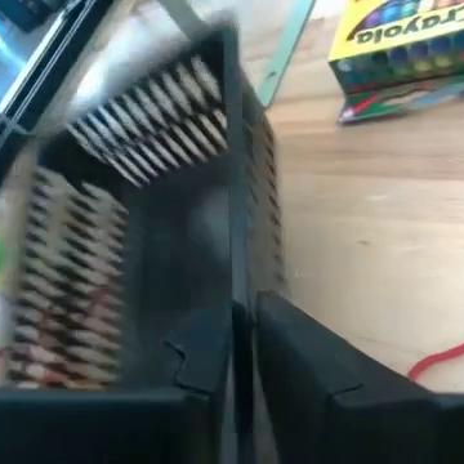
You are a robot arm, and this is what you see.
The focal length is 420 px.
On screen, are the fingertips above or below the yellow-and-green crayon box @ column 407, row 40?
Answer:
Below.
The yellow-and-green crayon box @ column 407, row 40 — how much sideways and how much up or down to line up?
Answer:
Right by 74 millimeters / up by 71 millimeters.
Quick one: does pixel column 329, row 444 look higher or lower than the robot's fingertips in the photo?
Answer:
Lower.
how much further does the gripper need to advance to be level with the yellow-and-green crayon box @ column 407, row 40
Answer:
97 millimeters.
